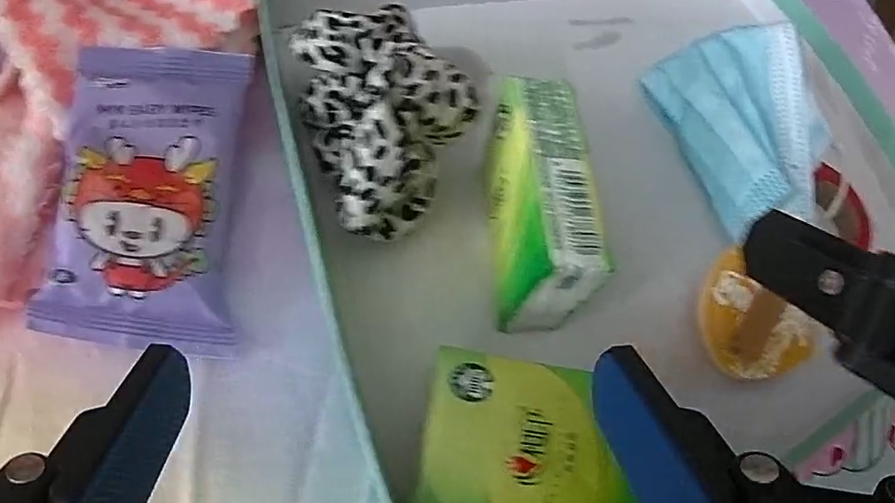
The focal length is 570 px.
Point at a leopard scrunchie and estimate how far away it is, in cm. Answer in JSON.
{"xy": [382, 117], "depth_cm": 14.4}
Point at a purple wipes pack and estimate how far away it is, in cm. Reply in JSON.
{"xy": [142, 202], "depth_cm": 15.9}
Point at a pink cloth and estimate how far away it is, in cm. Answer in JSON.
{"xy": [18, 117], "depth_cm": 17.4}
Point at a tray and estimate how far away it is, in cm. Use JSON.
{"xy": [863, 92], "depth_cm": 22.7}
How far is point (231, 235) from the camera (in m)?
0.185
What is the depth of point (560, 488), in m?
0.128
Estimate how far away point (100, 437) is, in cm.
7.6
